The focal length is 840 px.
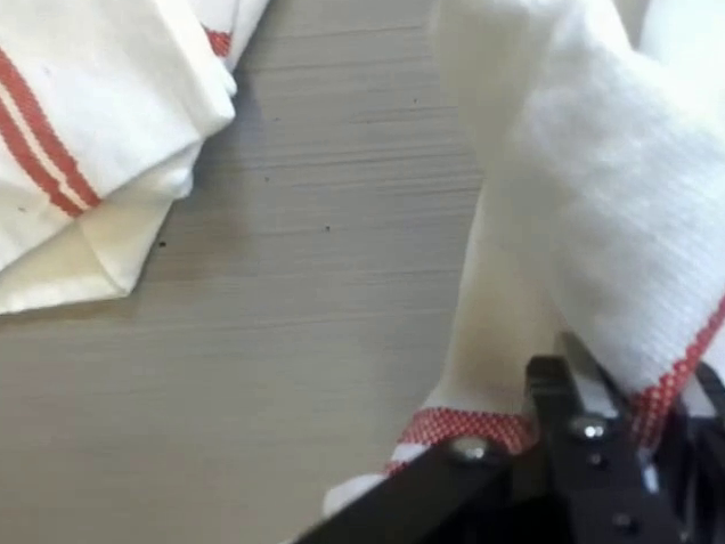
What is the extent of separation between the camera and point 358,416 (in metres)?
0.415

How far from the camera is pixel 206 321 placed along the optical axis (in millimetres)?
394

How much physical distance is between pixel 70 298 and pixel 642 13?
0.298m

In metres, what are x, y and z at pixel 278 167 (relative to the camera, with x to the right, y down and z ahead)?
(-0.033, -0.042, 0.348)

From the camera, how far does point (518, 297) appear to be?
0.552 ft

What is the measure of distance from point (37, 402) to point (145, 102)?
0.640 ft

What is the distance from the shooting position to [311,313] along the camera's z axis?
0.385m

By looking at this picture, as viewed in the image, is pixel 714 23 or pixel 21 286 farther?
pixel 21 286

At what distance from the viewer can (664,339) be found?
0.446 feet

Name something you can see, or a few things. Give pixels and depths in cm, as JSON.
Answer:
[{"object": "cloth", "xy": [619, 171], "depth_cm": 13.3}]

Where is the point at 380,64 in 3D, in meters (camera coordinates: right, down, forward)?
(0.007, -0.078, 0.319)

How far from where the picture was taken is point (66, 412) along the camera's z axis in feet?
1.427

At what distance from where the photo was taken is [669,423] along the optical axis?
0.451 ft

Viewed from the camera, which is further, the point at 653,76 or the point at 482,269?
the point at 482,269

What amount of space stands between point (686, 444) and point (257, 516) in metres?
0.365

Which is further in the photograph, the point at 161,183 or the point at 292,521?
the point at 292,521

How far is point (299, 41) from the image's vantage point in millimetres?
319

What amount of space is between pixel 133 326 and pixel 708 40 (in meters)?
0.315
